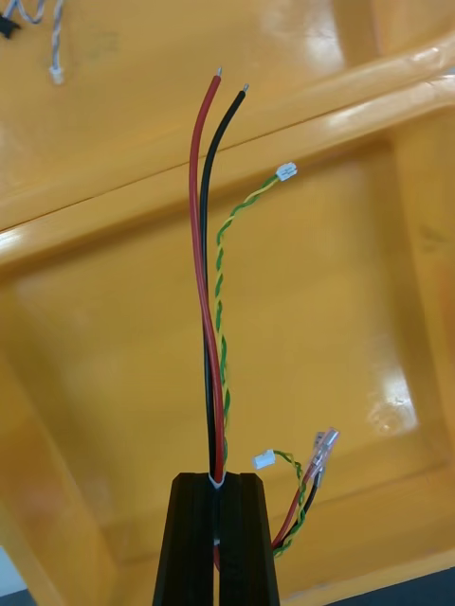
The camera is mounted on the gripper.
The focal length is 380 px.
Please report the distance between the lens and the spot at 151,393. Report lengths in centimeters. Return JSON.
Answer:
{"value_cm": 28}
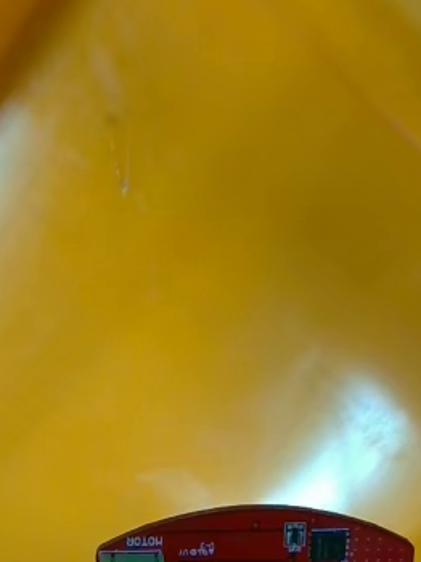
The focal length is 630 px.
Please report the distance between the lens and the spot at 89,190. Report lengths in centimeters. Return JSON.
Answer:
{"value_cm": 19}
